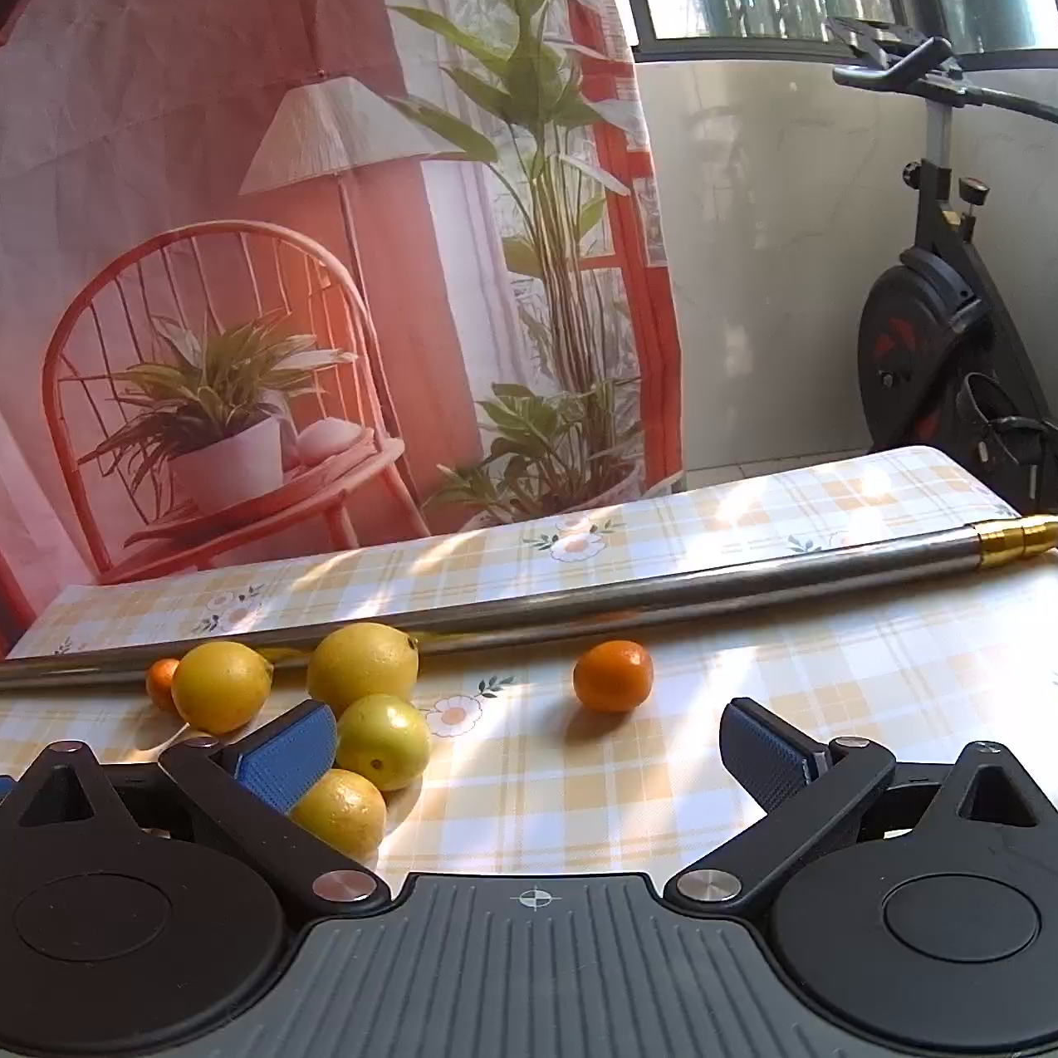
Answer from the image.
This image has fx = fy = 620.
### Looking at the lone small orange at (612, 675), how wide is it in mm?
40

### quick check: the exercise bike at (972, 327) or the lone small orange at (612, 675) closer to cam?
lone small orange

### Find the distance between the yellow-green fruits at (381, 740) and the camera. Use mm.
270

### Any idea how far the exercise bike at (972, 327) is from the yellow-green fruits at (381, 740) in mm?
1020

